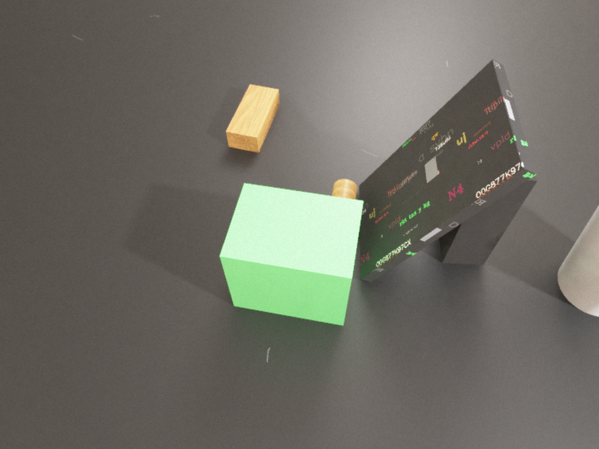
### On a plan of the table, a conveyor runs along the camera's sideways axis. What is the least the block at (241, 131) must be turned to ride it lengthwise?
approximately 75°

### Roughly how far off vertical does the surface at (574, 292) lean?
approximately 6°

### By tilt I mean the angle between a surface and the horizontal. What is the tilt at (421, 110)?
approximately 0°

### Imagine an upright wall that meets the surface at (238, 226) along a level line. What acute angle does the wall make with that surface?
approximately 90°

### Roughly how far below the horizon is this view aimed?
approximately 56°

